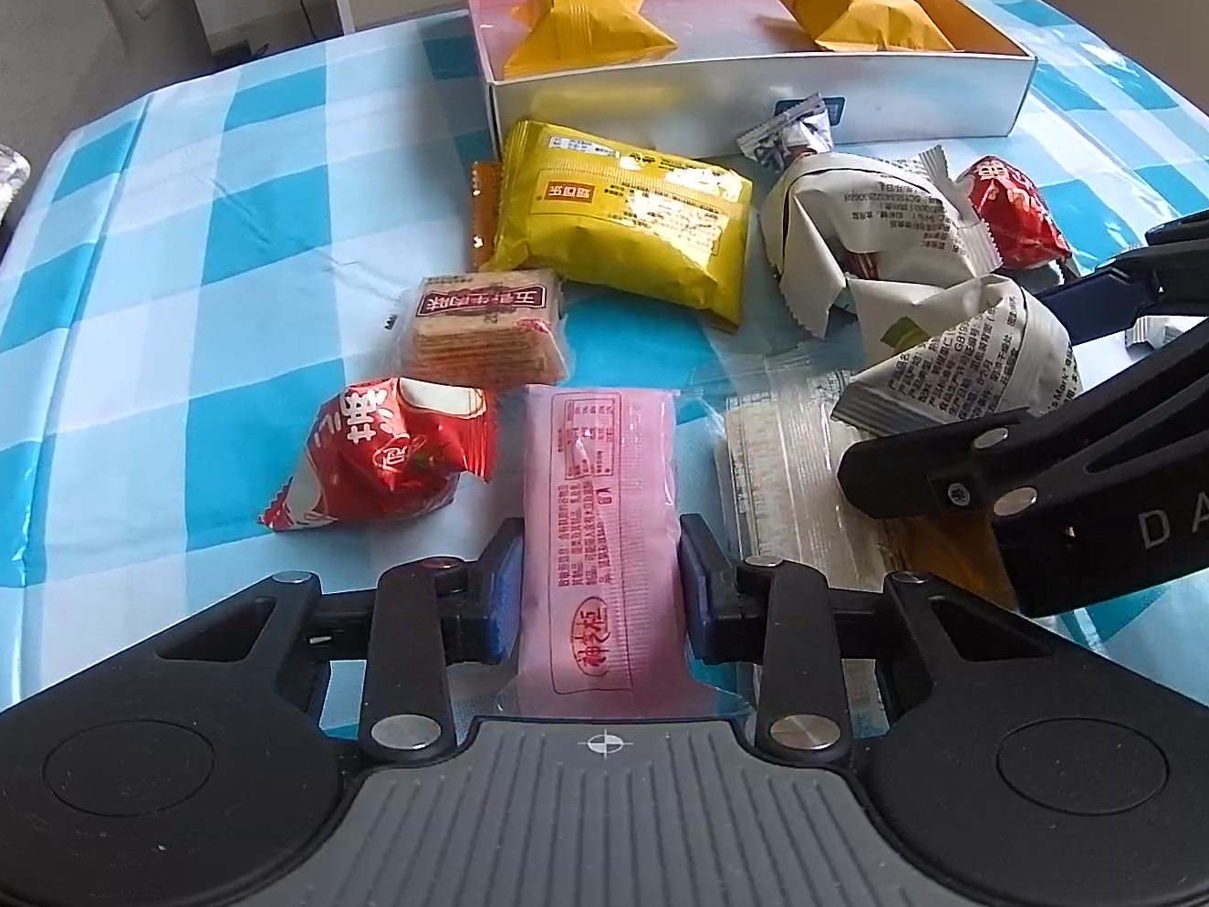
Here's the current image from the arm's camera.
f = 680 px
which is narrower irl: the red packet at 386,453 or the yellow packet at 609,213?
the red packet
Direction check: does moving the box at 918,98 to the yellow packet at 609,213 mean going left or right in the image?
left
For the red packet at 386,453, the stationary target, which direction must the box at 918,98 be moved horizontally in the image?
left
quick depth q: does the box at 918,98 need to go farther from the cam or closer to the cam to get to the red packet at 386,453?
closer
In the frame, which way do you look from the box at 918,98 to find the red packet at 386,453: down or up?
down
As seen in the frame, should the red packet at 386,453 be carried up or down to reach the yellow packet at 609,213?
up
